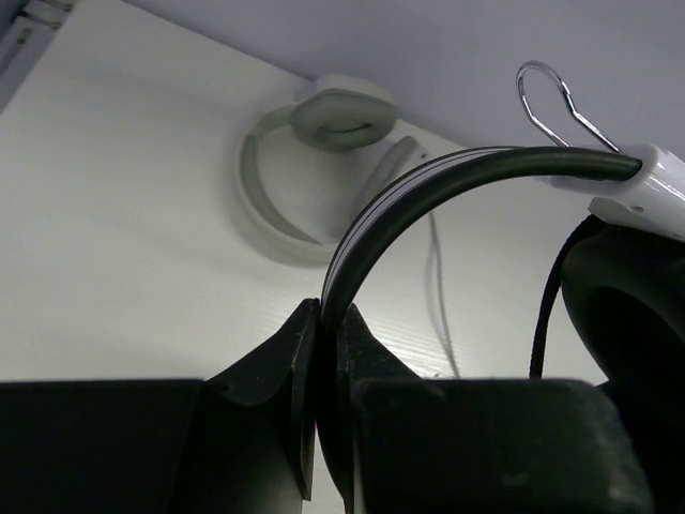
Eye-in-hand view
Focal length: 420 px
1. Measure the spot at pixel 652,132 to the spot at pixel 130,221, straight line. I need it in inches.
About 23.7 inches.
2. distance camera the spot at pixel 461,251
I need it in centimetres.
About 52.7 centimetres.
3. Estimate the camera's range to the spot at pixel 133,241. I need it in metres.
About 0.409 metres.
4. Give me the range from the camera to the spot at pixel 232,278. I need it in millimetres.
About 428 millimetres.
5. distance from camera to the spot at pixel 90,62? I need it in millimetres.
About 451 millimetres.
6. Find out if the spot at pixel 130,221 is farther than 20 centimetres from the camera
Yes.
